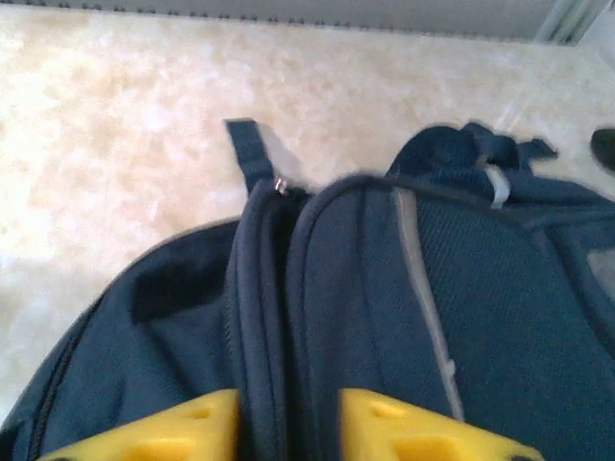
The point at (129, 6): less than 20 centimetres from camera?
No.
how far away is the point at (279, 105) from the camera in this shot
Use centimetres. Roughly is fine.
40 centimetres.
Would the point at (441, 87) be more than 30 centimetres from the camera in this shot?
Yes.
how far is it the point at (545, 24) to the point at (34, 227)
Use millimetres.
660 millimetres.
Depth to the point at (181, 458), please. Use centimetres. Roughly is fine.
7 centimetres.
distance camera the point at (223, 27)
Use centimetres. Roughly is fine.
46 centimetres.
